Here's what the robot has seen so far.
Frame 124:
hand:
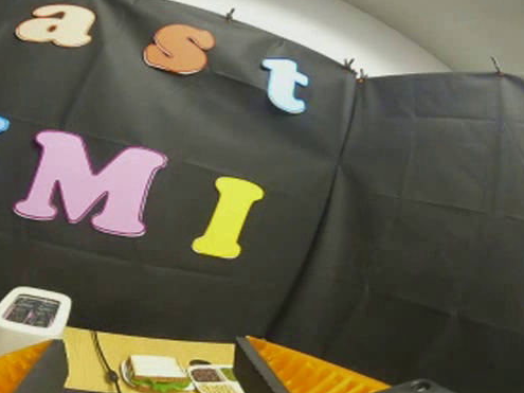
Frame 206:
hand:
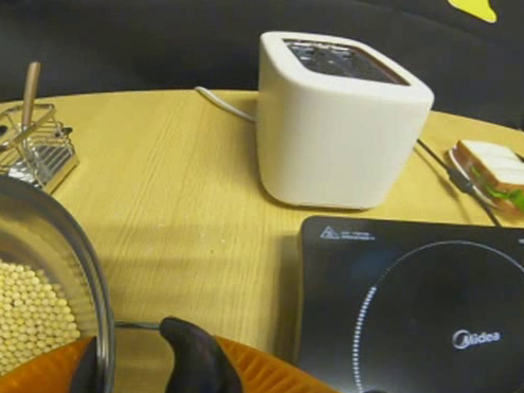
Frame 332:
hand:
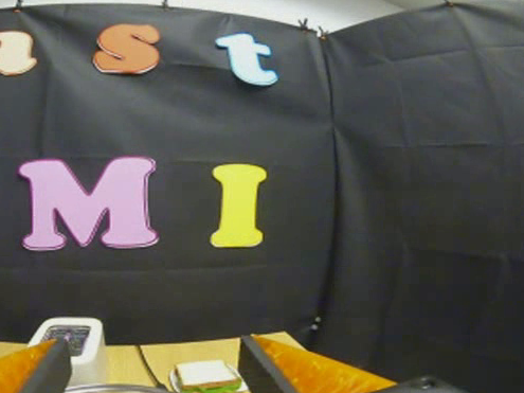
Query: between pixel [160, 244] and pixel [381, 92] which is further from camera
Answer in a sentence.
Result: Pixel [381, 92] is the more distant one.
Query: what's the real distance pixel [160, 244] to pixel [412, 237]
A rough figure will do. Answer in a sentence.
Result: That's roughly 75 centimetres.
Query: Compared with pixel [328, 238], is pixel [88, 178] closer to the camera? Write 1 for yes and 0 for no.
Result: 1
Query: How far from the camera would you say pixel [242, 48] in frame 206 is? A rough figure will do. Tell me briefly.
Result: Estimated at 53 centimetres.
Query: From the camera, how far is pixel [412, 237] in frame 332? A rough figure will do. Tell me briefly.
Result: Close to 89 centimetres.
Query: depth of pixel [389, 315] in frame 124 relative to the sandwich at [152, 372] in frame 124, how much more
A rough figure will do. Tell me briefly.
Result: Something like 39 centimetres.
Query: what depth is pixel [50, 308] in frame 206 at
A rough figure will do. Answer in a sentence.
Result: It's about 15 centimetres away.
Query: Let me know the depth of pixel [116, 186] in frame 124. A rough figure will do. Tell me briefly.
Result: 75 centimetres, roughly.
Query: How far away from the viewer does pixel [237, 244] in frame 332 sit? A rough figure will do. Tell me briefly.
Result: Estimated at 89 centimetres.
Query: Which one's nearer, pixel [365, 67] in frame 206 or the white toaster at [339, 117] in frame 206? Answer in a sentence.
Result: The white toaster at [339, 117] in frame 206 is nearer the lens.
